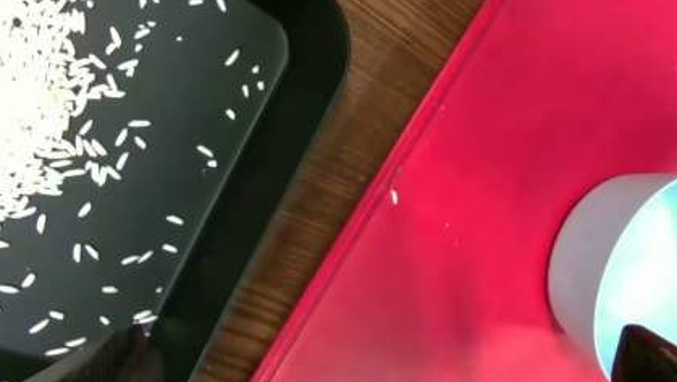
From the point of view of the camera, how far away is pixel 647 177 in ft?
0.877

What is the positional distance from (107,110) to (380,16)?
11.0 centimetres

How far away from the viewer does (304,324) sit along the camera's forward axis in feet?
0.766

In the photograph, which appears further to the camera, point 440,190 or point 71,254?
point 440,190

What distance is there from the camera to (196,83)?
0.639 ft

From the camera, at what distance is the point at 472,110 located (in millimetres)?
237

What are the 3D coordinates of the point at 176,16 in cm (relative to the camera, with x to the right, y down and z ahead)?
(-5.6, -6.1, 18.7)

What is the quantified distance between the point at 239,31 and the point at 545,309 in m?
0.213

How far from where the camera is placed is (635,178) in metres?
0.268

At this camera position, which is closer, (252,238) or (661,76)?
(252,238)

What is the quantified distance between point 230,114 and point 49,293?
0.089 meters

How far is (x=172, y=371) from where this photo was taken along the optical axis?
194mm

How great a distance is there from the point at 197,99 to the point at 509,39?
14.1 cm

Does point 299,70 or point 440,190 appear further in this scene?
point 440,190

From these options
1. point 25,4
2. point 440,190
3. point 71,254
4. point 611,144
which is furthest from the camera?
point 611,144

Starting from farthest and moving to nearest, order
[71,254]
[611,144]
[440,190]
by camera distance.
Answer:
[611,144] → [440,190] → [71,254]

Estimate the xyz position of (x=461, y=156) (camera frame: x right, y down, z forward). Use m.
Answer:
(0.057, -0.016, 0.240)

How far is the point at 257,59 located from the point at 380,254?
3.94 inches

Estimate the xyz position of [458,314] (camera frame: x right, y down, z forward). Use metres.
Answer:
(0.060, 0.062, 0.261)

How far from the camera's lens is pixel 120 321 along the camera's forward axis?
0.207 m

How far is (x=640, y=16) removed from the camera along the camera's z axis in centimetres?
25.8

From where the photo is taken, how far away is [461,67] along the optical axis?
9.02 inches

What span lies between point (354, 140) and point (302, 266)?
0.058 meters
